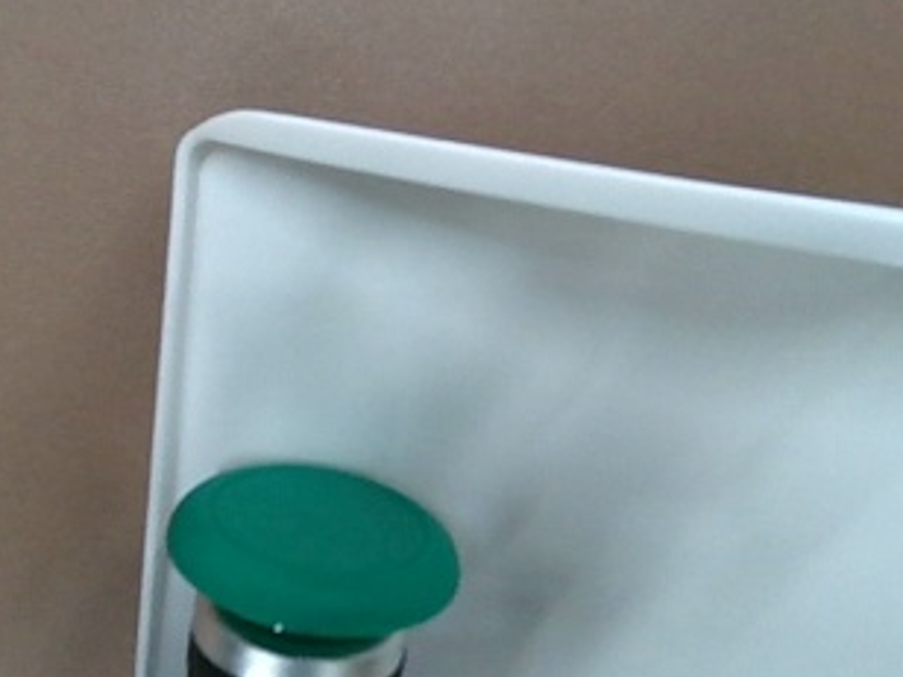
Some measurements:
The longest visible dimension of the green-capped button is 1.5 inches.
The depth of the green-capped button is 5.9 inches.
